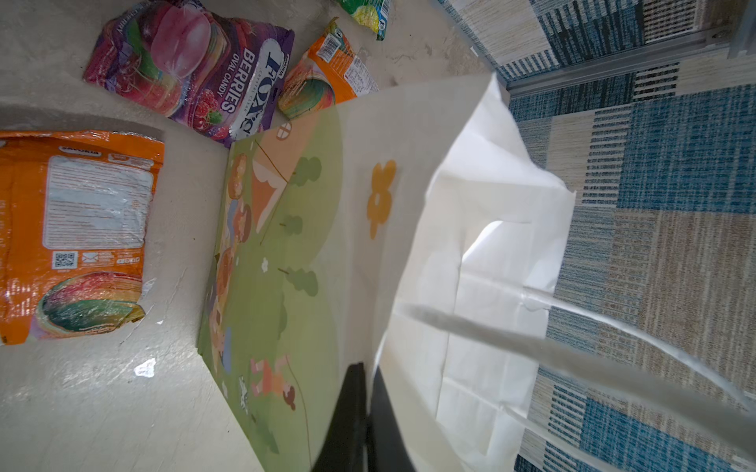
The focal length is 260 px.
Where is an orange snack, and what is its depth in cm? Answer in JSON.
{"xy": [77, 181], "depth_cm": 19.1}
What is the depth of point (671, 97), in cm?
53.4
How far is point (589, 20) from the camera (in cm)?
51.2
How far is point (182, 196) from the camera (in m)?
0.26
